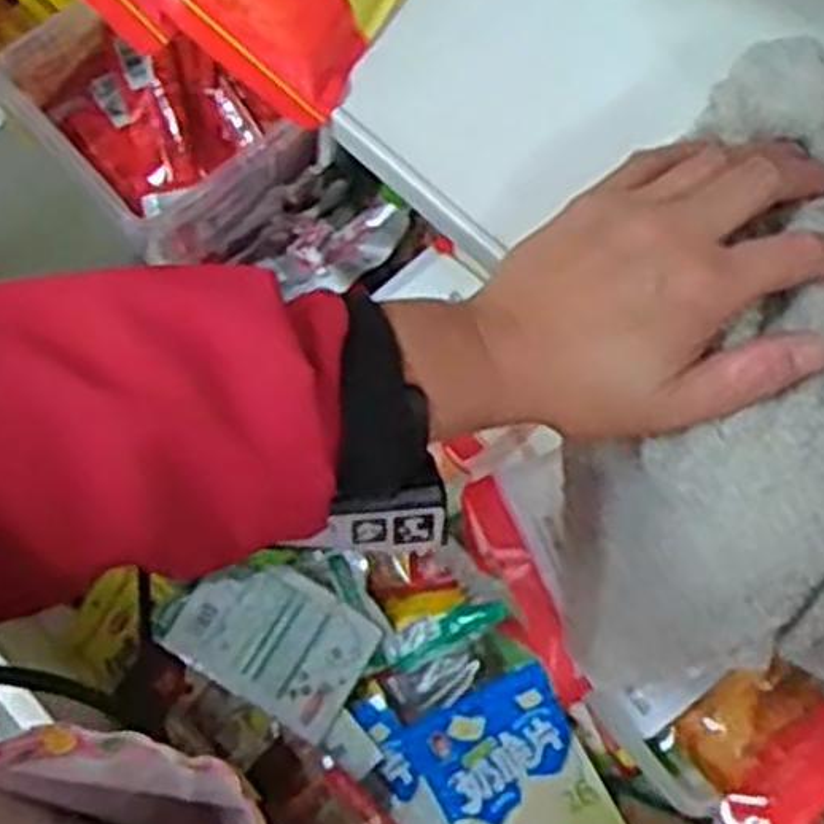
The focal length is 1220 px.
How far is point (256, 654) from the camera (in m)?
1.216
